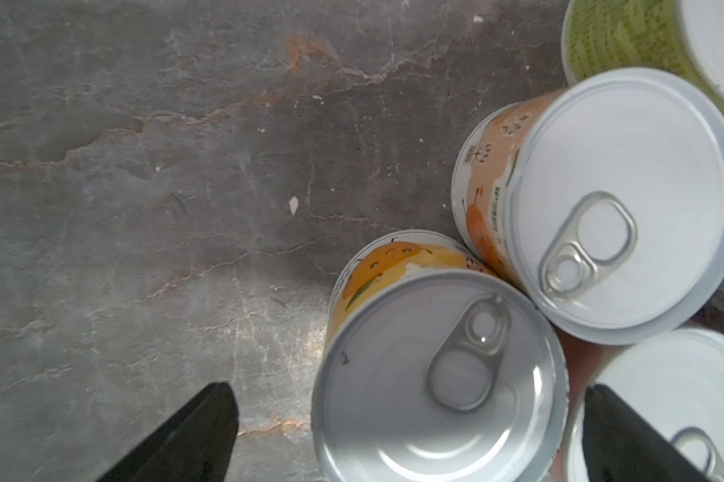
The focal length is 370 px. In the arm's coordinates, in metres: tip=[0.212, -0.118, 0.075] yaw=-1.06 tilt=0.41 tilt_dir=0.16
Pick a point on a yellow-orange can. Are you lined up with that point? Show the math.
Yellow-orange can: at (440, 393)
Spot straight below the gripper: (396, 390)
Gap right in the picture ≈ 0.013 m
Gap up in the picture ≈ -0.002 m
Picture right, in the arm's axes = (cos(yaw), sin(yaw)) = (cos(-1.06), sin(-1.06)) = (0.489, -0.872)
Picture up, in the arm's axes = (-sin(yaw), cos(yaw)) = (0.872, 0.489)
Move = gap right × picture right + gap up × picture up = 0.013 × (0.489, -0.872) + (-0.002) × (0.872, 0.489) = (0.005, -0.012) m
Target = tip + move = (0.212, -0.118) + (0.005, -0.012) = (0.217, -0.130) m
Distance to move = √(0.005² + (-0.012)²) = 0.013 m
Lined up (within 0.02 m)? 0.013 < 0.02, so yes
